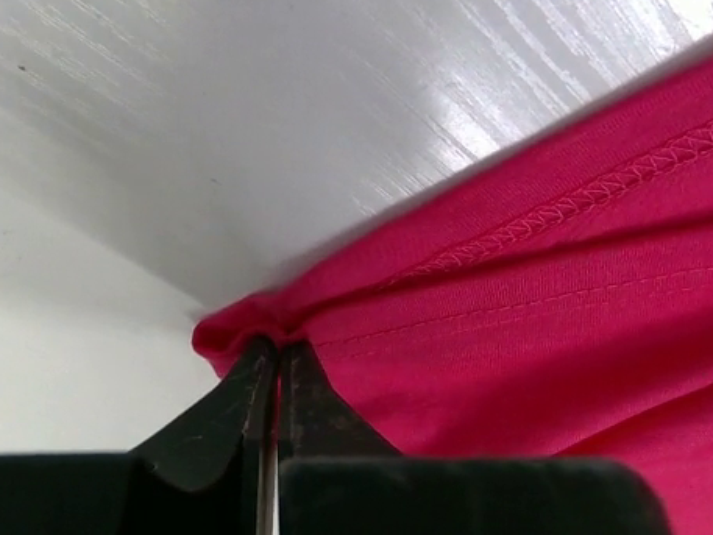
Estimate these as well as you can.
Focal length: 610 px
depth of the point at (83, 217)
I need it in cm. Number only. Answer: 11.9
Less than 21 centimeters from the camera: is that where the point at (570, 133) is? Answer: yes
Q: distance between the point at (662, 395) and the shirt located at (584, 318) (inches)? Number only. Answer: 1.3
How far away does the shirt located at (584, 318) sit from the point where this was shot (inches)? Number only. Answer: 5.4
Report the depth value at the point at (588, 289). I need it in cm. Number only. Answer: 13.2
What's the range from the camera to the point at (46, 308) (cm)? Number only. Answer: 13.9
